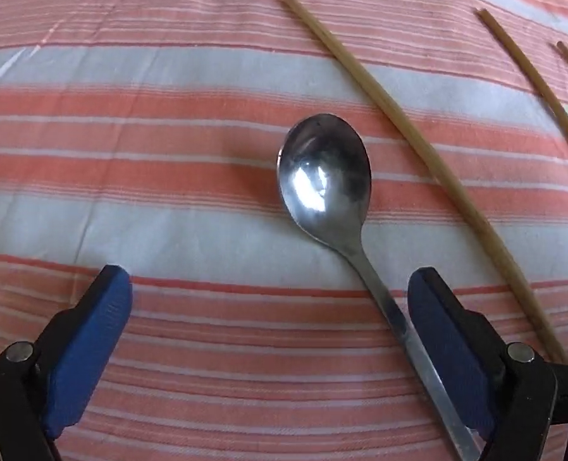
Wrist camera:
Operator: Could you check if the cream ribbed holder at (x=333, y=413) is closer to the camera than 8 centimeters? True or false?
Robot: No cream ribbed holder in this image
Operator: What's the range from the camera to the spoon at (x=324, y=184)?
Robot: About 12.8 centimeters
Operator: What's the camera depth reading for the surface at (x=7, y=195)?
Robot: About 12.4 centimeters
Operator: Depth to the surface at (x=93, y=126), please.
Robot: About 14.0 centimeters
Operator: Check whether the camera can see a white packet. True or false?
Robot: False
